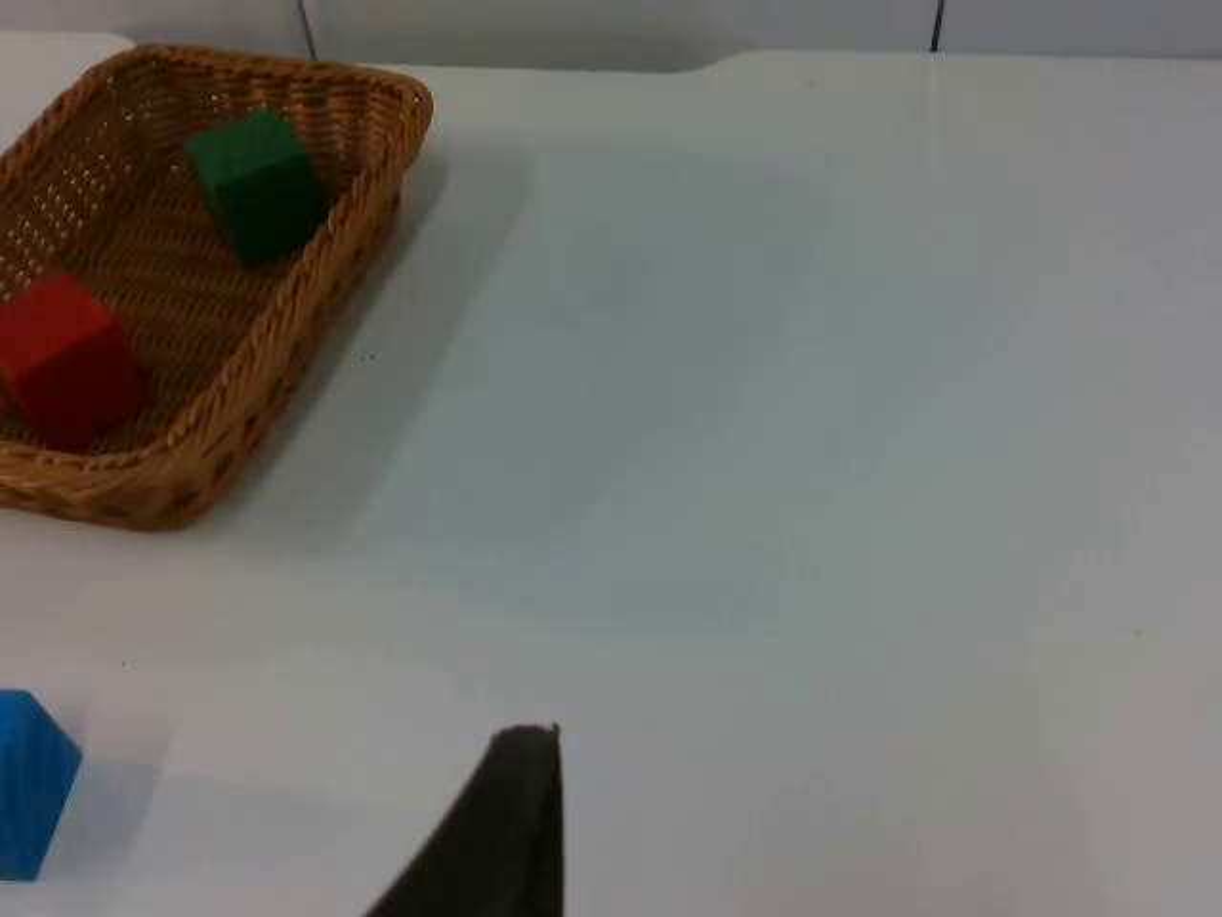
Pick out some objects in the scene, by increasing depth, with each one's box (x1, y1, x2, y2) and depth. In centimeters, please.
- red cube: [0, 273, 145, 451], 48.7 cm
- green cube: [185, 109, 327, 267], 56.1 cm
- brown wicker basket: [0, 46, 432, 529], 61.6 cm

